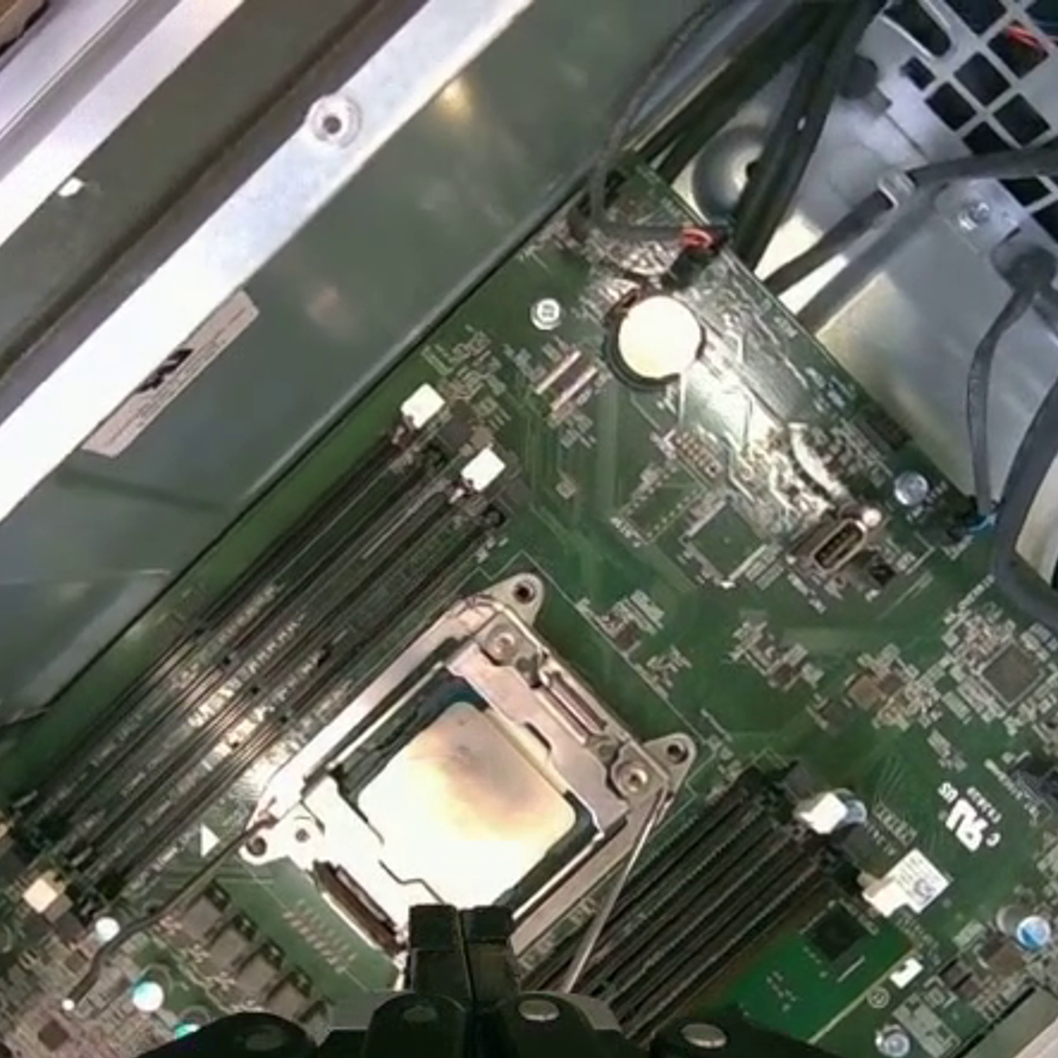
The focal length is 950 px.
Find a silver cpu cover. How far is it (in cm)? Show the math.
Location: (478, 777)
Opposite edges: (347, 914), (584, 686)
Span in pixels = √((584 − 347)² + (914 − 686)²) = 329 px
True span ≈ 8.3 cm
Distance from the camera = focal length × true span / span in pixels = 950 × 8.3 / 329 = 24.0 cm
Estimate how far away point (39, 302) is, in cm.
9.0
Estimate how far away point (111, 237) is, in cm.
8.9
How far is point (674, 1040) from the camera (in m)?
0.11
